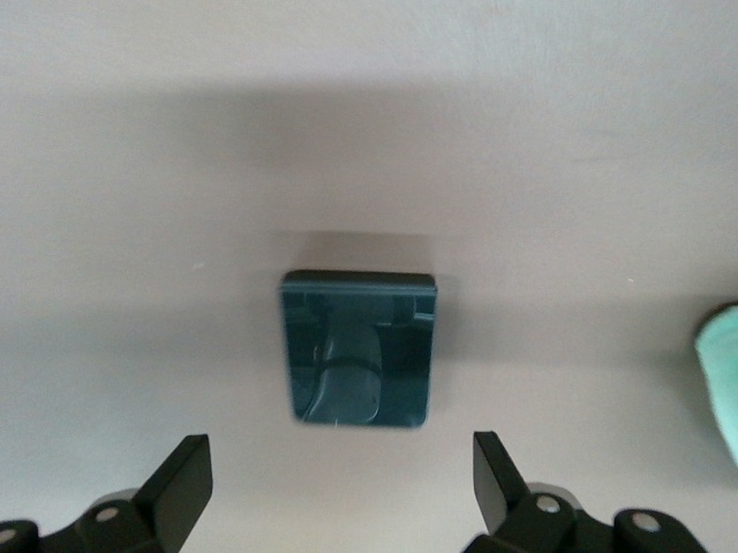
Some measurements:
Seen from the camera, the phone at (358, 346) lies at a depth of 21.9cm.
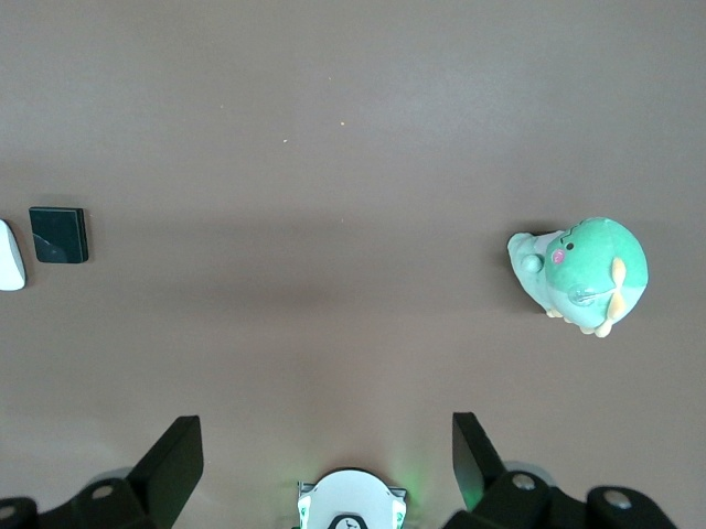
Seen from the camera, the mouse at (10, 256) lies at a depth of 64.4cm.
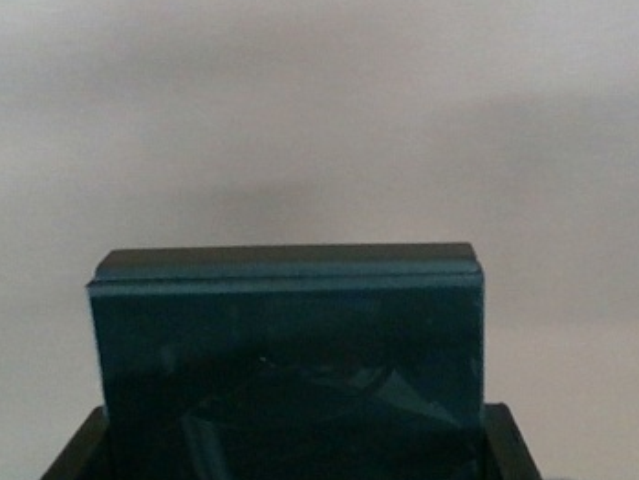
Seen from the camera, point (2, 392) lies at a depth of 30.1cm.
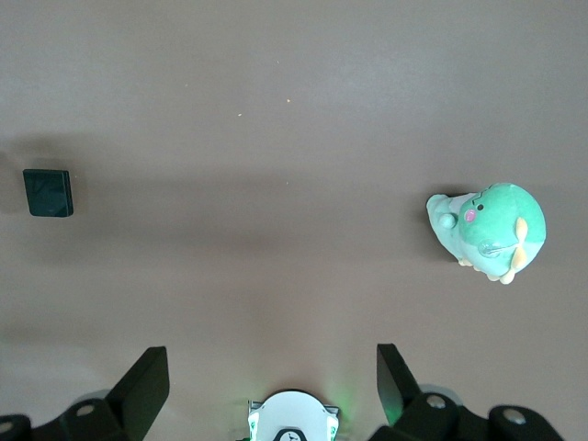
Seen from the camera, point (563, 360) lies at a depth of 68.8cm.
